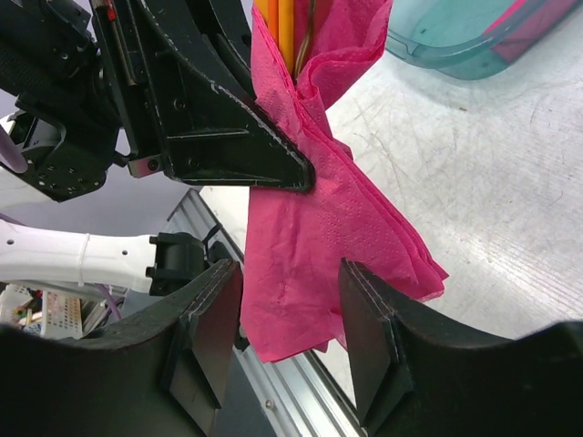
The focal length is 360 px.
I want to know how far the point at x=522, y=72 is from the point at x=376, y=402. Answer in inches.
Roughly 17.8 inches.
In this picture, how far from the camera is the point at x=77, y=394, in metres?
Roughly 0.043 metres.
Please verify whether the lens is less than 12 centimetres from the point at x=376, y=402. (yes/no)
Yes.
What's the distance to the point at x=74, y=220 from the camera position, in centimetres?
Roughly 69.9 centimetres.
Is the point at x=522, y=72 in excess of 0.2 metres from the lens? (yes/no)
Yes.
